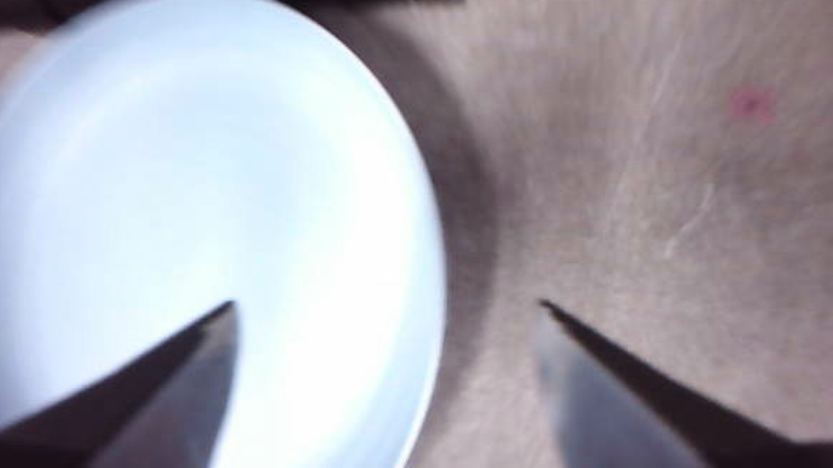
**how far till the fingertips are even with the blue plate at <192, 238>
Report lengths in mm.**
106 millimeters

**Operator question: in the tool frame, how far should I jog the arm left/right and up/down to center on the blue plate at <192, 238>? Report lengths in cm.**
7.4 centimeters left, then 3.2 centimeters down

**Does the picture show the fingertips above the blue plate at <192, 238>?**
no

